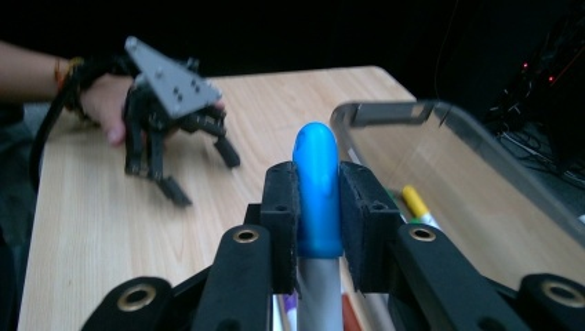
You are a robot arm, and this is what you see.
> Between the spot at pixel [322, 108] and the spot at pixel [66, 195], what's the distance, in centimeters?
I get 37.5 cm.
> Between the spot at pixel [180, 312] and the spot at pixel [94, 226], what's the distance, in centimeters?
I get 30.3 cm.
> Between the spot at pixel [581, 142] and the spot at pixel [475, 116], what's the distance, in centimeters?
I get 47.9 cm.
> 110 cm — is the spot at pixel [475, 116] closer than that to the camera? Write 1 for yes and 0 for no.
0
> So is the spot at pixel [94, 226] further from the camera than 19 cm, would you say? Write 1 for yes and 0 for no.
1
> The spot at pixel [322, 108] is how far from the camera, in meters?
I'd say 0.513 m.
